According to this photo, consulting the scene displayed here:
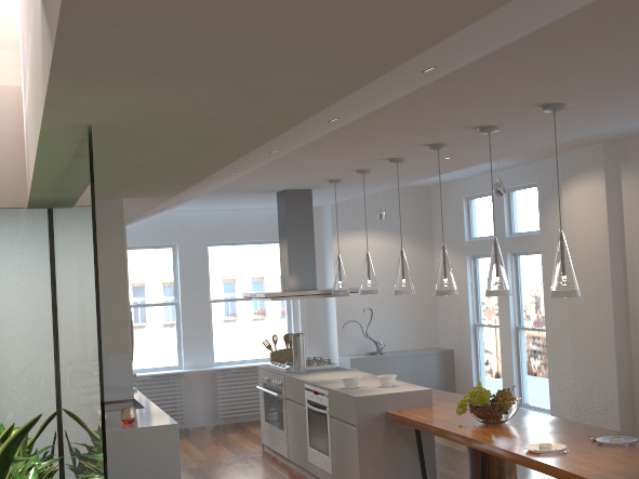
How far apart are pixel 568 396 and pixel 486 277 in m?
2.12

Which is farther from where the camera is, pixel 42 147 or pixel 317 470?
pixel 317 470

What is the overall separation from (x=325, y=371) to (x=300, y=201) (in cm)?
162

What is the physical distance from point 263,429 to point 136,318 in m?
2.57

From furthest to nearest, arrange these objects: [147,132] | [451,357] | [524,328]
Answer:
[451,357], [524,328], [147,132]

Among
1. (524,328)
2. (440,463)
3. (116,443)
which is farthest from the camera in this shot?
(524,328)

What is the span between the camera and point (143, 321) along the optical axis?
11332 millimetres

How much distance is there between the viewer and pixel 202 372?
1141 cm

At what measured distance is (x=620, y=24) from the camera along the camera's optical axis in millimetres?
3242

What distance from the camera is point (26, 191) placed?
6578mm

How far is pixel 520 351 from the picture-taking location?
9.93 metres

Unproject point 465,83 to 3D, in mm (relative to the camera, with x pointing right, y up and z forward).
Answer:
(644, 687, 4201)

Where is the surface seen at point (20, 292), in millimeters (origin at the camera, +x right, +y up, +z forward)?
(-2015, -358, 6621)

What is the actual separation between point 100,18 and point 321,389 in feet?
19.2

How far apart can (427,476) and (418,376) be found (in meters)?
4.24

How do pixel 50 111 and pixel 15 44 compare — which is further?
pixel 15 44

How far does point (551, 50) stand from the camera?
3.60m

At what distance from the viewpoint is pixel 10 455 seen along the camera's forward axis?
4.95 metres

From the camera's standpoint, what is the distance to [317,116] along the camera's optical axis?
3.42 metres

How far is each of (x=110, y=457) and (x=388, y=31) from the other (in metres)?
4.56

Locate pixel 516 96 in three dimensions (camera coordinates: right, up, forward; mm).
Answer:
(950, 689, 4582)

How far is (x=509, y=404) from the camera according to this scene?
5945mm

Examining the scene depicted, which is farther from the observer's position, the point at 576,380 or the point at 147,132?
the point at 576,380
